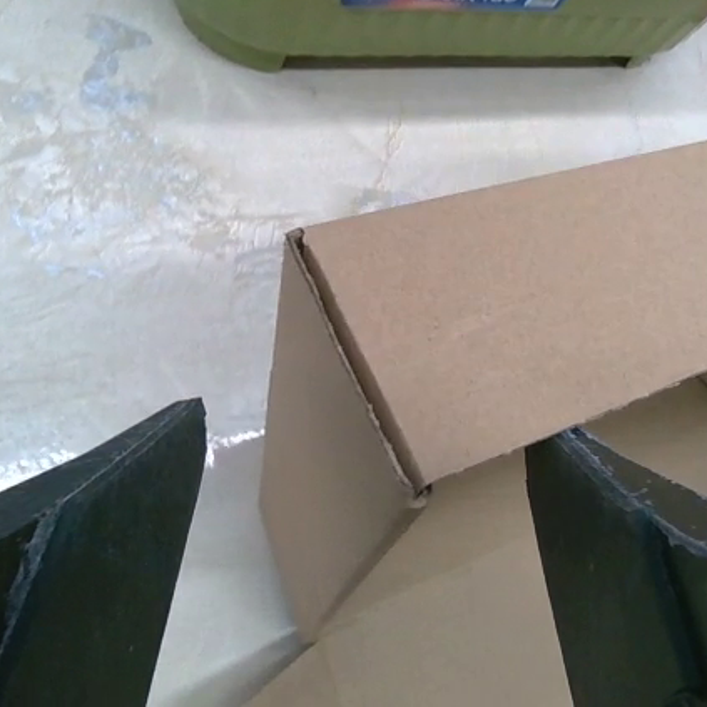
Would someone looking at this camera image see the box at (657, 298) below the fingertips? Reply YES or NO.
NO
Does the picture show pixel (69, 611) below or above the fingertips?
below
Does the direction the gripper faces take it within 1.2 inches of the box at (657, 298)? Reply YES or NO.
NO
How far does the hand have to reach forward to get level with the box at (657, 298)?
approx. 0.7 inches
